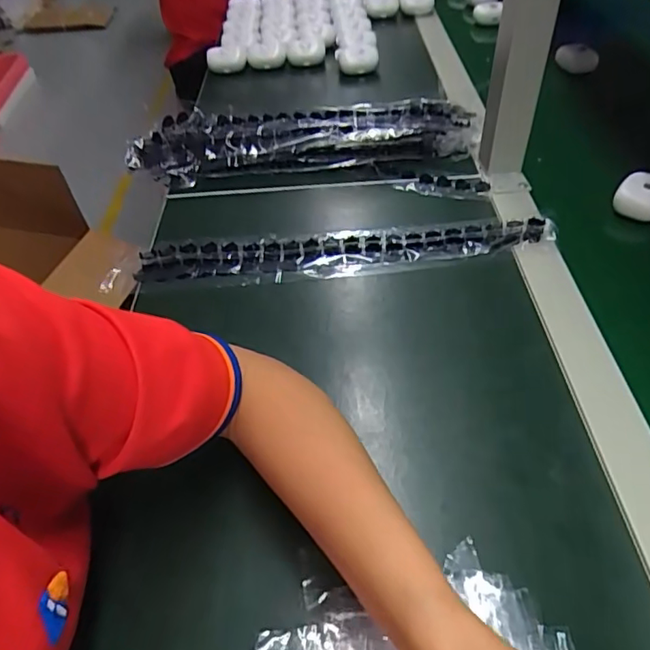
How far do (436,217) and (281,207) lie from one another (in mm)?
167

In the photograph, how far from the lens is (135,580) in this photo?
0.32m

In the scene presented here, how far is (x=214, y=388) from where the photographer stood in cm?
30.1

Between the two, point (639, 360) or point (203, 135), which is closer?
point (203, 135)

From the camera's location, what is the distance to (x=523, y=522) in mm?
336

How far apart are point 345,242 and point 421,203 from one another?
108 millimetres

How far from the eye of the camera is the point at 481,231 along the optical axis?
514 mm

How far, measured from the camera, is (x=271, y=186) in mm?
595

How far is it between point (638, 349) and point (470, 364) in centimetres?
48.5

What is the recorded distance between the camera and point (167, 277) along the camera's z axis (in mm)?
509

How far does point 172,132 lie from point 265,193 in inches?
5.49

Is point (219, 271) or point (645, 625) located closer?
point (645, 625)

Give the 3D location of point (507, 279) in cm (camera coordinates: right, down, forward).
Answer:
(16.3, -4.1, 48.1)

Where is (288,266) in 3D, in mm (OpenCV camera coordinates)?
(-34, -55, 504)

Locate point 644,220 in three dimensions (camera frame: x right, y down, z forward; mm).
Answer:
(319, -105, 532)

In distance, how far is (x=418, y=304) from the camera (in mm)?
470

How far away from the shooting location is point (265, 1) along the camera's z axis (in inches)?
38.81

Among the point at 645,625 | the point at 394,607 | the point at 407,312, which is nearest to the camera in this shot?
the point at 394,607

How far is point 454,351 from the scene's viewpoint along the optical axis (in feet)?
1.44

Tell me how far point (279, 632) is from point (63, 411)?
16.9 centimetres

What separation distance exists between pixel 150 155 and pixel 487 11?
27.33 inches

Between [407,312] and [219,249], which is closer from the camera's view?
[407,312]

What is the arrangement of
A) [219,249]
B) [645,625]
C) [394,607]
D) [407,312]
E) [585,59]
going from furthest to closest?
[585,59] → [219,249] → [407,312] → [645,625] → [394,607]
